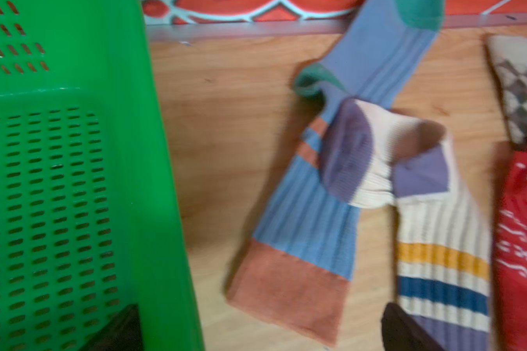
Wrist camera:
Operator: depth of the argyle sock seen at (x=523, y=59)
(Unit: inches) Round it.
Robot: 11
Operator: depth of the green basket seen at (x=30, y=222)
(Unit: inches) Round it.
Robot: 6
Operator: How far must I translate sideways so my jaws align with the argyle sock seen at (x=523, y=59) in inches? Round it.
Robot: right 11
Operator: Is the gripper's aim off the green basket by no more than 2 inches?
Robot: No
